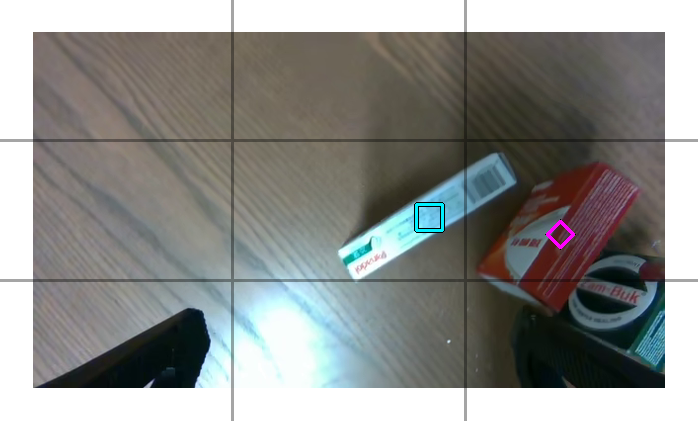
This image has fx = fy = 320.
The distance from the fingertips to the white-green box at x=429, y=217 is 0.122 m.
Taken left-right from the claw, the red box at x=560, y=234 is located 0.117 m to the right.
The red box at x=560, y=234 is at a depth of 0.178 m.
